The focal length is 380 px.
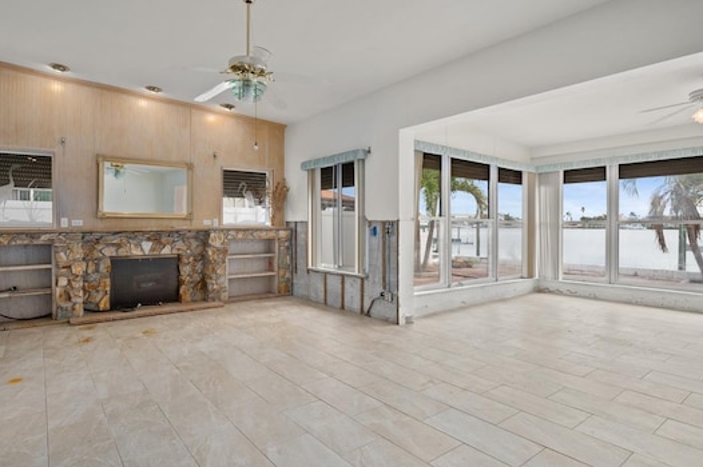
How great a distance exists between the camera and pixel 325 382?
10.7ft

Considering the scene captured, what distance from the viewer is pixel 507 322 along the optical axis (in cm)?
558

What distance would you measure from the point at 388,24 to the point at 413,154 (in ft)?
6.73

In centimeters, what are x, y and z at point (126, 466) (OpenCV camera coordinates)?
(-126, 130, 205)

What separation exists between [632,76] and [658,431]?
288 centimetres

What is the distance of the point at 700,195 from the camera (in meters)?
6.82

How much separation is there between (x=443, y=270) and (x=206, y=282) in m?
4.05

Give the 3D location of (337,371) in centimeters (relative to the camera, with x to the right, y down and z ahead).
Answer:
(-13, 128, 351)

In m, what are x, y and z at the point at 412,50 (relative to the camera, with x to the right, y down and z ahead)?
(0.67, -2.04, 4.33)

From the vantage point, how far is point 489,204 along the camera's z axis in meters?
7.59

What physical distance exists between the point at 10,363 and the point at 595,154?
9.56 m

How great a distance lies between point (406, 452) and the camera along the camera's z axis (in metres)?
2.27

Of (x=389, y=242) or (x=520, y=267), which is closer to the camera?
(x=389, y=242)

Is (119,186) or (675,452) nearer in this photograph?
(675,452)

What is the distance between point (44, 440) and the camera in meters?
2.26

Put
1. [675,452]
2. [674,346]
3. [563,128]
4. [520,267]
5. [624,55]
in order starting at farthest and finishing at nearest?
[520,267] → [563,128] → [674,346] → [624,55] → [675,452]

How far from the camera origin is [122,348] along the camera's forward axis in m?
4.00

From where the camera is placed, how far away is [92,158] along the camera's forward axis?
5327 mm

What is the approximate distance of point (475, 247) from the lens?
7343 millimetres

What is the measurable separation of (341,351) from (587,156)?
22.1 feet

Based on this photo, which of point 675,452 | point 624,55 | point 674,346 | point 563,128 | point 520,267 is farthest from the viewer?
point 520,267

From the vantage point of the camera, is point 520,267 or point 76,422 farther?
point 520,267

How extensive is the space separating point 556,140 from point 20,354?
30.0ft
